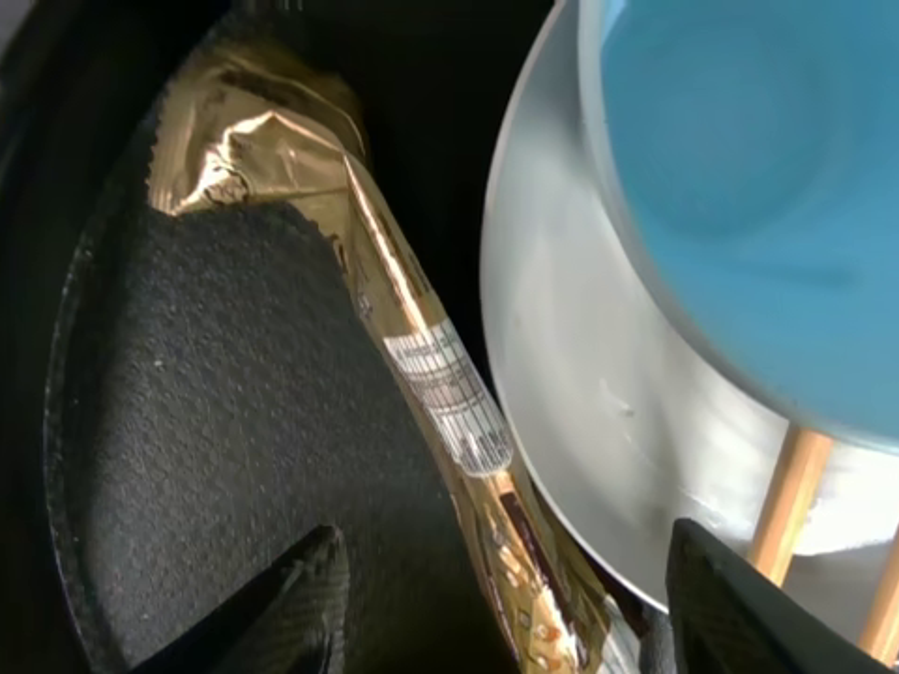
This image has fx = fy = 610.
In the wrist cam view, is the foil wrapper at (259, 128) up or down from where the gripper points, and by how much?
up: 5.7 cm
What's the distance to the foil wrapper from the camera position?
11.8 cm
The foil wrapper, relative to the gripper: left side or right side?
left
